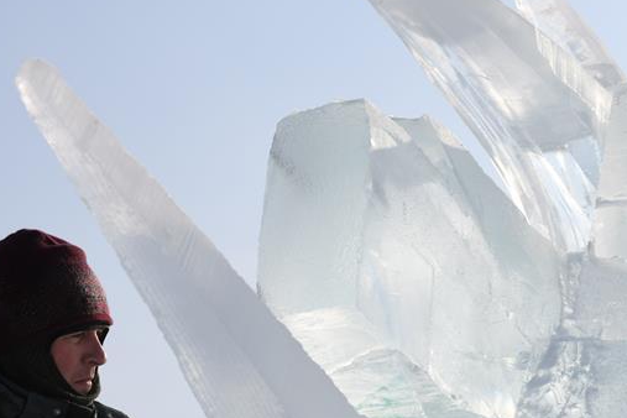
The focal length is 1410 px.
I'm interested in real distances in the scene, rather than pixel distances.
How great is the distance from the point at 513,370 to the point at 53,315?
40.7 inches

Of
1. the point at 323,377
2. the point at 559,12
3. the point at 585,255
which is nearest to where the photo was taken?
the point at 323,377

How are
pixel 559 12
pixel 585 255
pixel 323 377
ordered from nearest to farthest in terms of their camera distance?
pixel 323 377
pixel 585 255
pixel 559 12

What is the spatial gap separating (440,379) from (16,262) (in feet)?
3.39

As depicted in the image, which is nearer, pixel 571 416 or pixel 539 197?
pixel 571 416

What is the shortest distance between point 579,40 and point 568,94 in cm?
51

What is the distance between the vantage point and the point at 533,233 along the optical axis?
2.96 meters

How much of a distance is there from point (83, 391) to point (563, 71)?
50.8 inches

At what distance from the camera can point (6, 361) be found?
3123mm

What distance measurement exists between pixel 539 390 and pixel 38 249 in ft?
3.94

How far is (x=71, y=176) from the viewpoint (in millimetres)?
2441

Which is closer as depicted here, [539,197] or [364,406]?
[364,406]

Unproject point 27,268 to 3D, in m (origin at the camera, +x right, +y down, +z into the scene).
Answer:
(-0.64, 0.13, 3.14)

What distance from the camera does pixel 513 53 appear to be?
3085mm

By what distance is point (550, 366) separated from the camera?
265 centimetres

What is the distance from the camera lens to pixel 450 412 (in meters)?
2.64

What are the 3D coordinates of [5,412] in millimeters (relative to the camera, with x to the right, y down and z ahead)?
(-663, 438, 3032)

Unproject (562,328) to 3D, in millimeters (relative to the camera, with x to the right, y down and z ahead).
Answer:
(481, 231, 2706)

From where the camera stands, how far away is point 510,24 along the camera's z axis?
10.2ft

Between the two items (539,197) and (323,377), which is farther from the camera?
(539,197)

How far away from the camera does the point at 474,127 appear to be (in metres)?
3.25

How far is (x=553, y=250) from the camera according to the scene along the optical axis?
2951 millimetres
